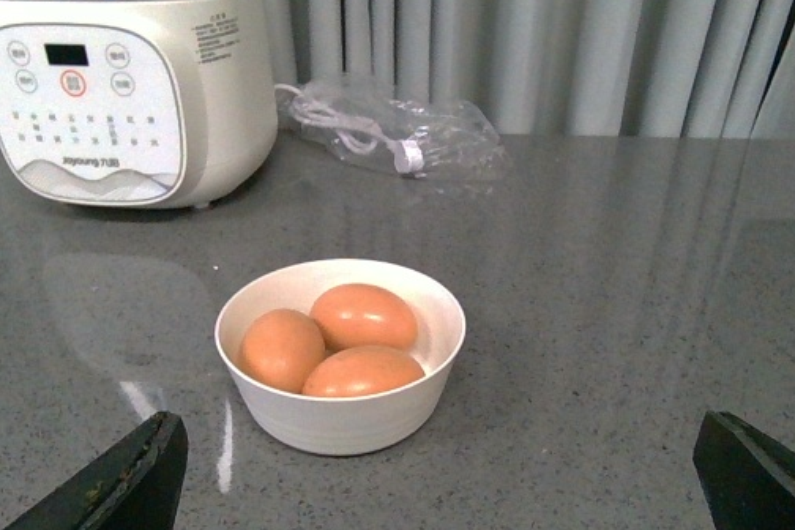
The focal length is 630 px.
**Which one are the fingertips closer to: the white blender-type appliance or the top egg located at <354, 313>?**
top egg

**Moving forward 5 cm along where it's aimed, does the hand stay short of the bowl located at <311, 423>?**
Yes

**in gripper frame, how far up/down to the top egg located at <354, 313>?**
10.3 cm down

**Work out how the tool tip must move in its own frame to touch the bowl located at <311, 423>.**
3.7 cm left; 11.5 cm down; 12.8 cm forward

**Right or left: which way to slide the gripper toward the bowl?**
left

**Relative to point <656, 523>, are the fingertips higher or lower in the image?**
Higher

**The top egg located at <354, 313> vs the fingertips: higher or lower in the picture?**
Higher

